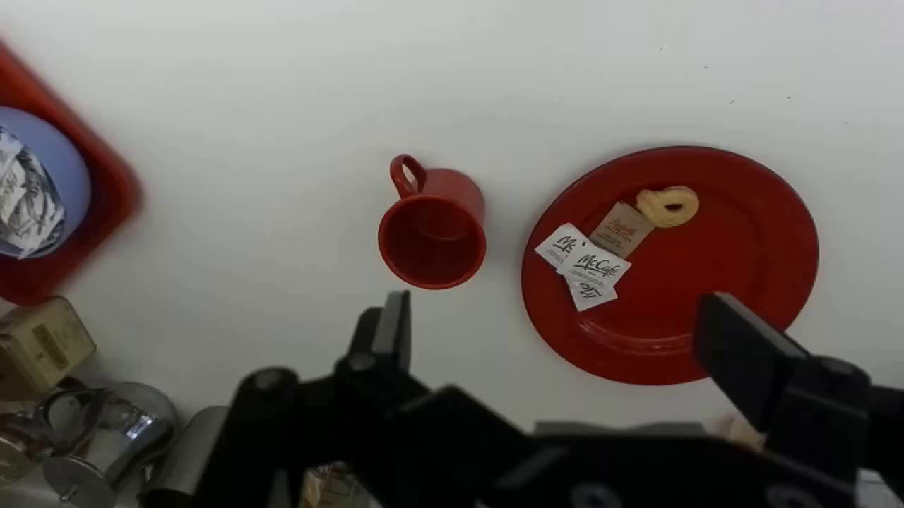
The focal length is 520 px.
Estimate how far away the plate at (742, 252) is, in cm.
46.3
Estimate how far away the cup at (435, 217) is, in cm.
46.9
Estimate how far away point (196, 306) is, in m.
0.609
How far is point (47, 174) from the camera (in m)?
0.462
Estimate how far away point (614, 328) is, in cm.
54.4
